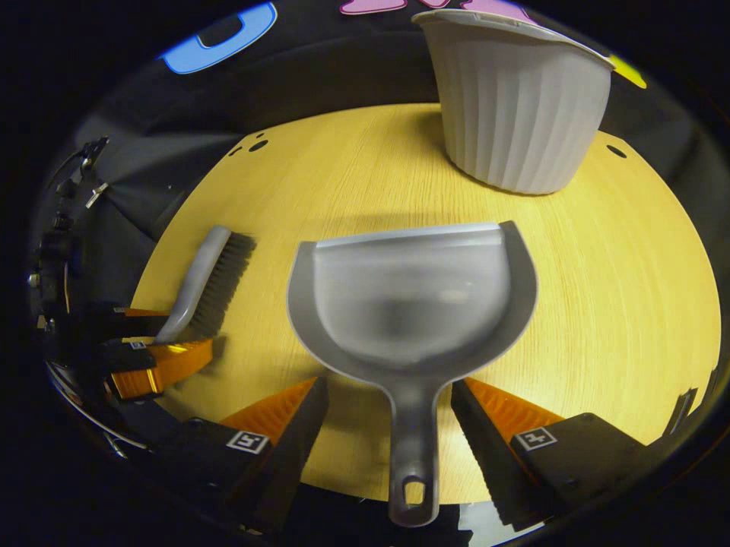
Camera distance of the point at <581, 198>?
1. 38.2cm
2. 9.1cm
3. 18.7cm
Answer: 3.
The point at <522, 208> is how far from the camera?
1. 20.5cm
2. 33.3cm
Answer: 1.
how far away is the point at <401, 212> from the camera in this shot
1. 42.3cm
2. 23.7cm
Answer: 2.
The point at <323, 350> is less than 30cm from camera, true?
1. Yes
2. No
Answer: 1.
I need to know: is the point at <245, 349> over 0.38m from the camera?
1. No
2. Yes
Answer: 1.
